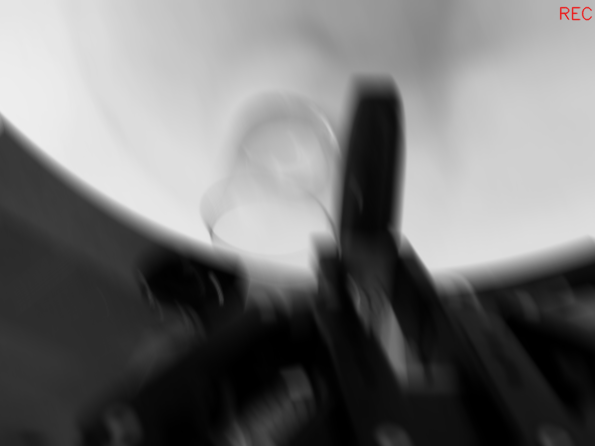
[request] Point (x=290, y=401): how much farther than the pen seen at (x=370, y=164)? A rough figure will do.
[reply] approximately 0.98 meters
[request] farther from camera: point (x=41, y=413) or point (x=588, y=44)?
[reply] point (x=41, y=413)
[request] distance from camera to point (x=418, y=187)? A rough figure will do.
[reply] approximately 0.35 meters
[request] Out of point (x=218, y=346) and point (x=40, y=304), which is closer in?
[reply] point (x=218, y=346)
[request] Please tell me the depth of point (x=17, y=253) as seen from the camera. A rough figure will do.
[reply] approximately 1.80 meters
